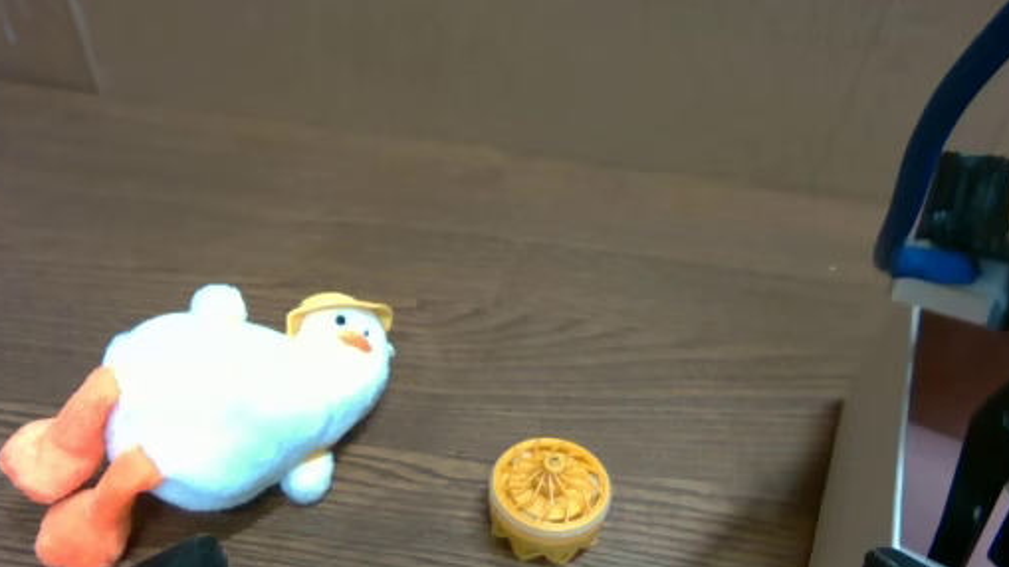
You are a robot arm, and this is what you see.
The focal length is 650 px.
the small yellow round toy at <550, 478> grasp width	2 inches
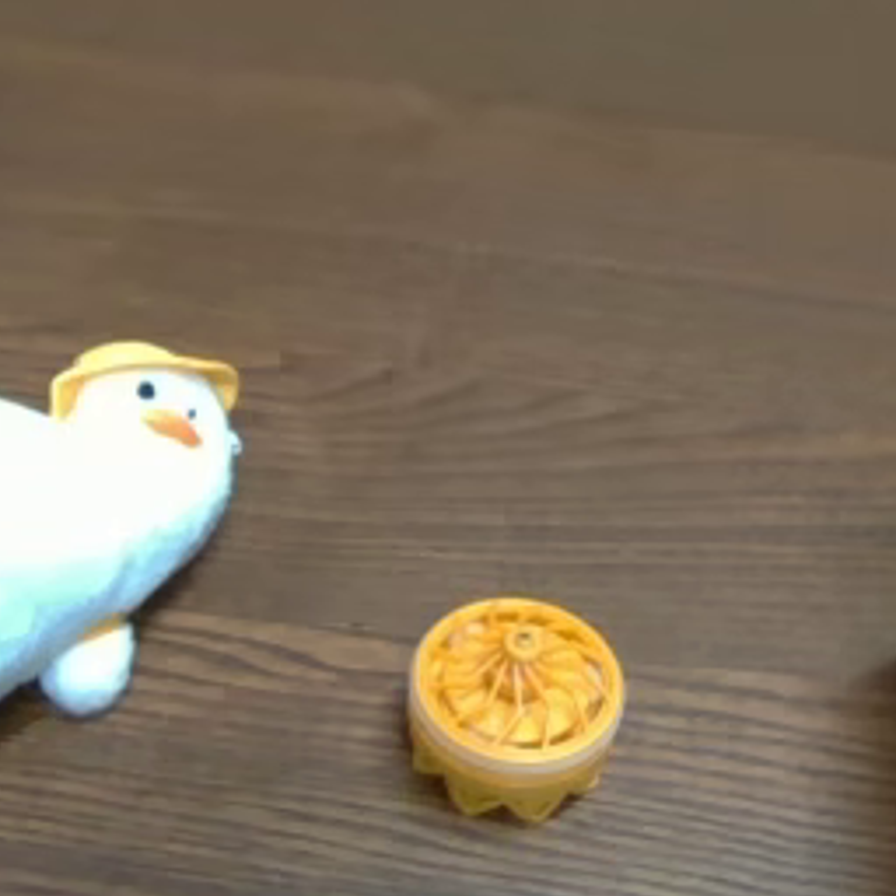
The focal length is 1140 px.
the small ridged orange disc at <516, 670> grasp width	2 inches
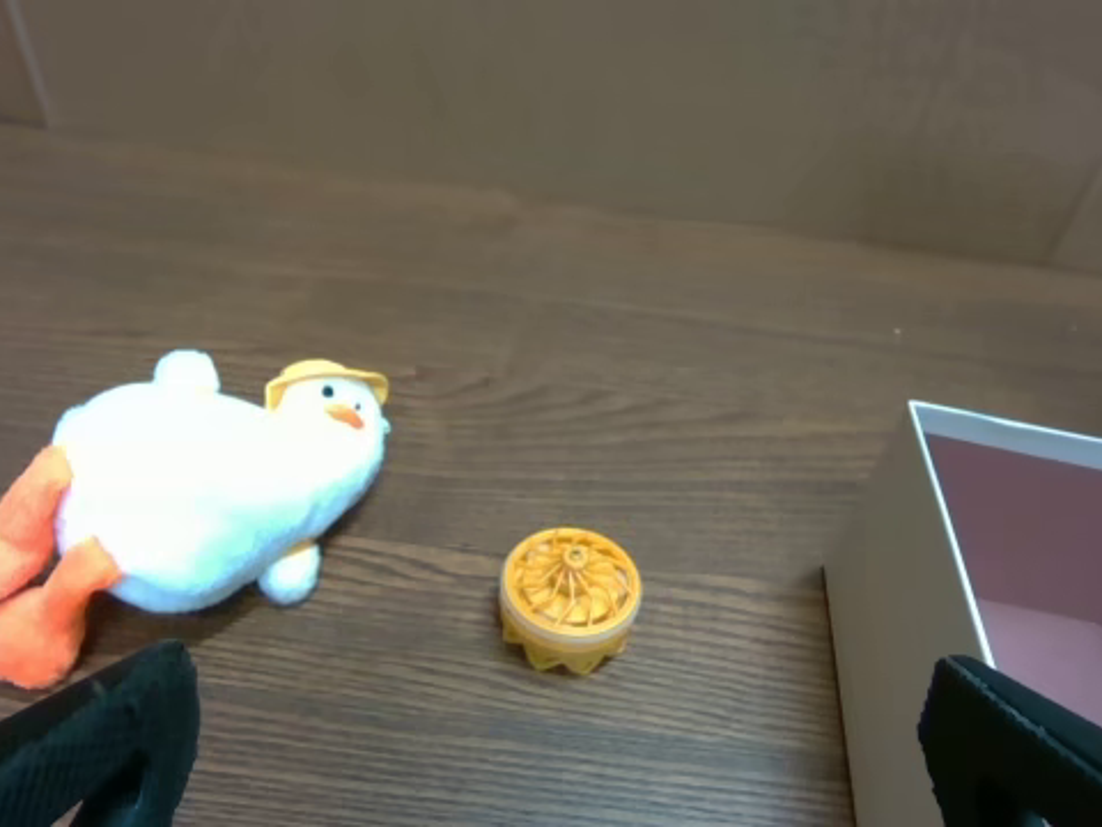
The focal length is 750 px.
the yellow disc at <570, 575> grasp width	2 inches
